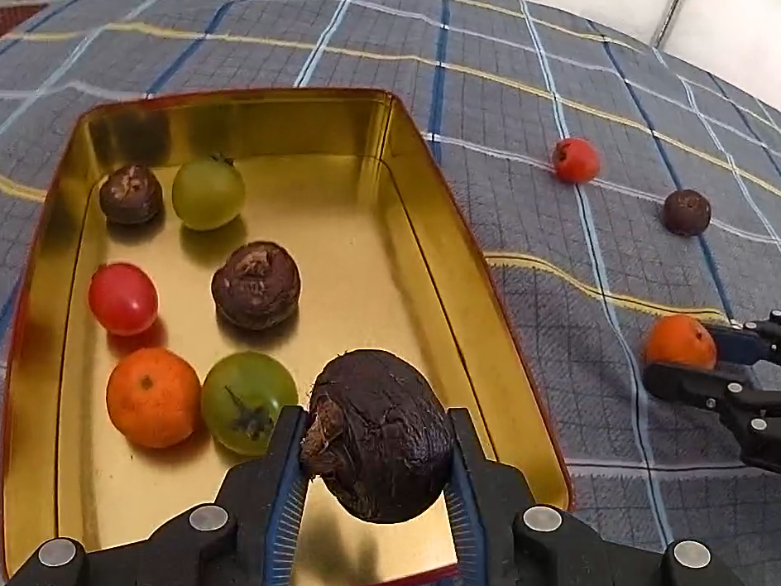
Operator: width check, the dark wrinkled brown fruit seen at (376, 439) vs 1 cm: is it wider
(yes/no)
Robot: yes
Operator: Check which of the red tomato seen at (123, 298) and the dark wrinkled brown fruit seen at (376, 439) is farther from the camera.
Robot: It's the red tomato.
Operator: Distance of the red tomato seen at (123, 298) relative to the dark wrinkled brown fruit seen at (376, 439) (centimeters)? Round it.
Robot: Roughly 14 cm.
